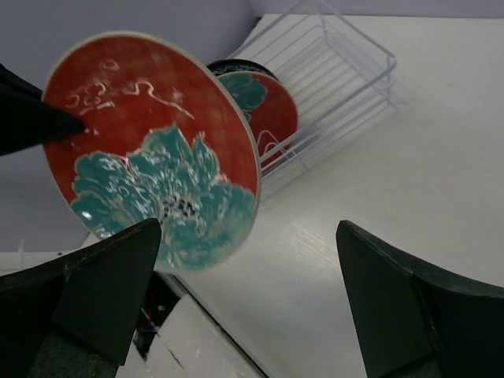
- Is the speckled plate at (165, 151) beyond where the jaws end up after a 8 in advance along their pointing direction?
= No.
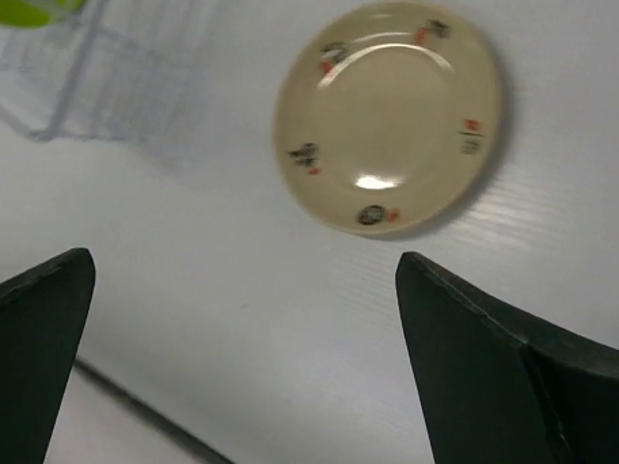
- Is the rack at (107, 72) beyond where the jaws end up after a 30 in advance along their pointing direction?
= No.
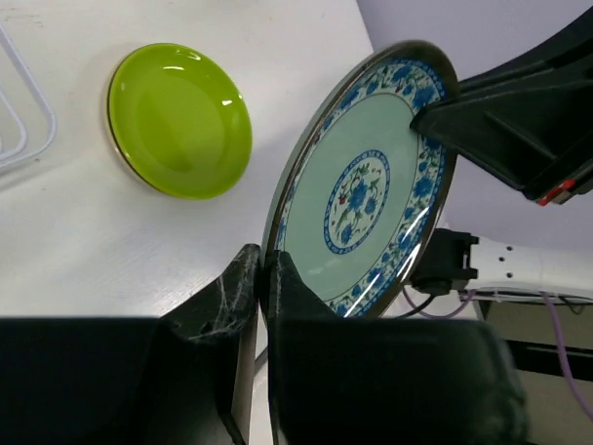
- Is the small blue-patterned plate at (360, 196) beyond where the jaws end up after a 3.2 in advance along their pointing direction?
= No.
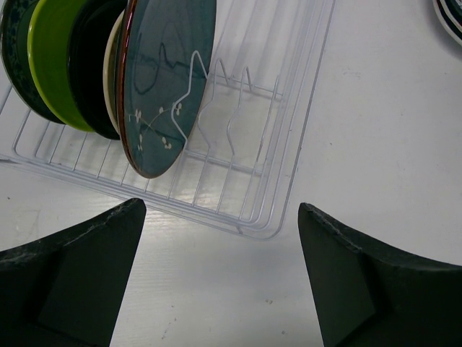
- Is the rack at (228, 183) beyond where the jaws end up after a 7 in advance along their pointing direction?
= No.
